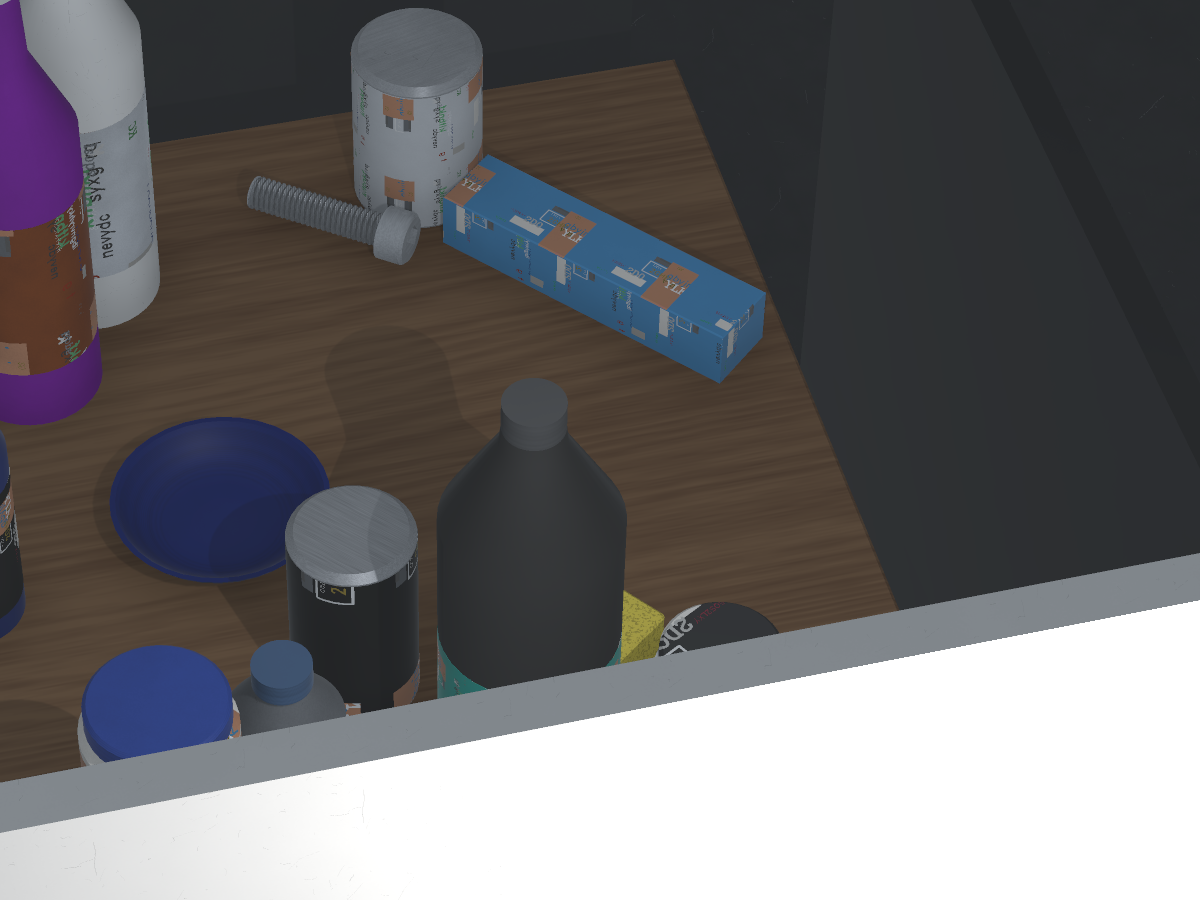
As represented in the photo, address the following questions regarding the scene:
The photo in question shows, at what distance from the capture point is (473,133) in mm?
2256

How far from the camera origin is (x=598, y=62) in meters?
2.558

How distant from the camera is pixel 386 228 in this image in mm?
2251

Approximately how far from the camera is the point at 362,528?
6.486 feet

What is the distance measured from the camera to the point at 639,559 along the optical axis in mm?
2128

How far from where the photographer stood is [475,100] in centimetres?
224.0

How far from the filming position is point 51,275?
6.902ft

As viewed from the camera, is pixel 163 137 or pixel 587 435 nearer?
pixel 587 435

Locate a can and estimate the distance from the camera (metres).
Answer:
(356, 594), 1.962 metres

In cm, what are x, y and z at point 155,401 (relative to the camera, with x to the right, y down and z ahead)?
(-24.5, -2.7, 219.6)

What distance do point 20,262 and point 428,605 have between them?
28.0 cm

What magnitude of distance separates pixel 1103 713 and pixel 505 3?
1.192 m

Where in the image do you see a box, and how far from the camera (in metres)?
(604,268), 2.221 metres

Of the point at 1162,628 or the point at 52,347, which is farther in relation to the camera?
the point at 52,347

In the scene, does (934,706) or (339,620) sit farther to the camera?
(339,620)

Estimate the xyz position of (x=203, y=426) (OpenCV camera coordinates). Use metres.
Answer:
(-0.215, -0.013, 2.157)

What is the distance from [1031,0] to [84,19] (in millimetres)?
1469

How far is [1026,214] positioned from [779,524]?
0.213m

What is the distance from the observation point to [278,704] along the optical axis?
190.6cm
